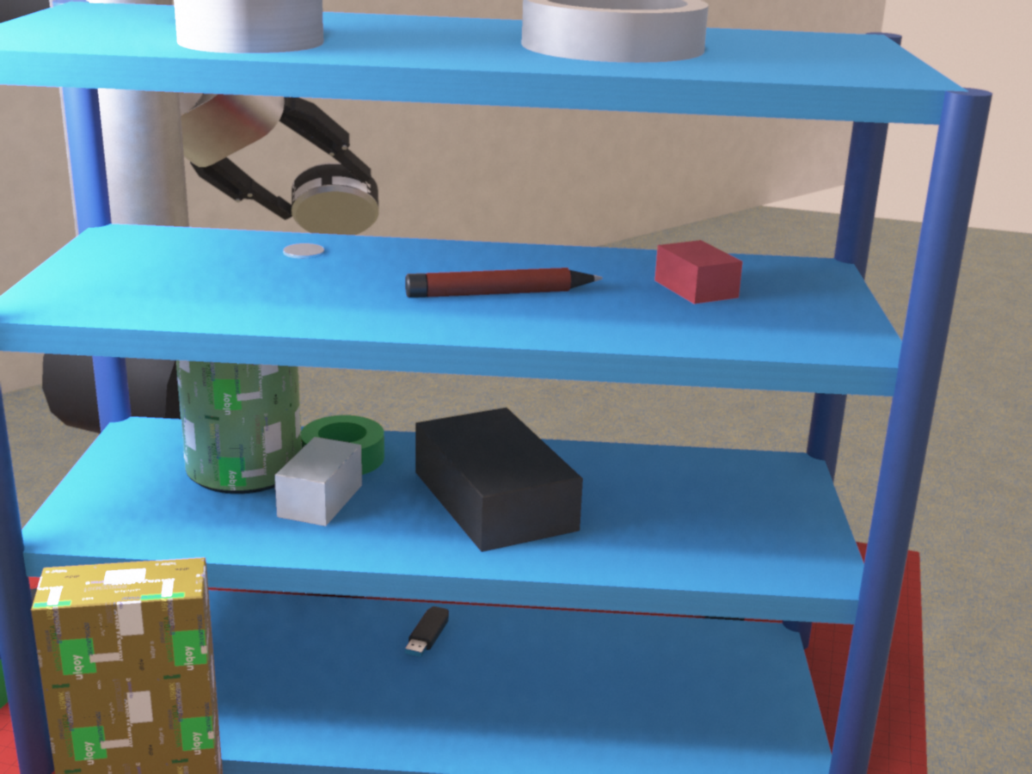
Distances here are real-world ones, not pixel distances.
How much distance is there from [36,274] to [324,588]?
24.7 centimetres

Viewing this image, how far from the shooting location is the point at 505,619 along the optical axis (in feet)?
2.985

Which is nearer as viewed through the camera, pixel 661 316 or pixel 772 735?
pixel 661 316

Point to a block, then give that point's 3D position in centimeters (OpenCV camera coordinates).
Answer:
(318, 481), at (-11.7, 5.6, 73.8)

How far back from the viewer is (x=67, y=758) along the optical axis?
0.666 metres

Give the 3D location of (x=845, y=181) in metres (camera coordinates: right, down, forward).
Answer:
(0.206, -0.129, 0.782)

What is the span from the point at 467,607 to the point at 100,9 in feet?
1.563

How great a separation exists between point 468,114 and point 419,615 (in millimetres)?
3375

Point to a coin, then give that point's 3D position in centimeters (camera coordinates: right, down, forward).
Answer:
(304, 250), at (-13.2, -8.5, 77.5)

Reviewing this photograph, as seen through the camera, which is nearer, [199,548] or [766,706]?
[199,548]

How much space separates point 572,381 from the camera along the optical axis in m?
3.556

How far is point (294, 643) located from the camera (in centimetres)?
87.5

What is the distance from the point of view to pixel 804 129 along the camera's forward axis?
537.9cm

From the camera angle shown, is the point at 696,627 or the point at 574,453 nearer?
the point at 574,453

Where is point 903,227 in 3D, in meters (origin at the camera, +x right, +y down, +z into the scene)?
(1.585, -0.653, 5.112)

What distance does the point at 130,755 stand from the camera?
0.672 m

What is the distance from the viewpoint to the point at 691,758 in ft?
2.556

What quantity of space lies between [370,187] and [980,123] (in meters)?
0.735

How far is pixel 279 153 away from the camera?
3686mm
